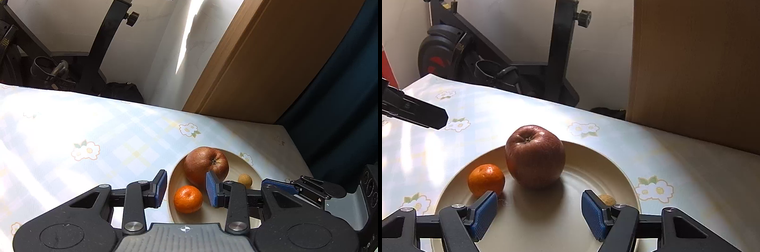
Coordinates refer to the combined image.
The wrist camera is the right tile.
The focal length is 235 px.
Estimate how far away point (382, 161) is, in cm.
32.1
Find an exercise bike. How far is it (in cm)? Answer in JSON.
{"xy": [488, 46], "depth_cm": 82.5}
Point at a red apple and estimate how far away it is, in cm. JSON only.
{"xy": [535, 159], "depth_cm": 21.8}
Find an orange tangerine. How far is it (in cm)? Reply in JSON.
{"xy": [487, 179], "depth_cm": 22.9}
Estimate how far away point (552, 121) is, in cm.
35.6
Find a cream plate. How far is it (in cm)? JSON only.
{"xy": [600, 169], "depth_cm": 24.1}
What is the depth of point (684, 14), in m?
0.22
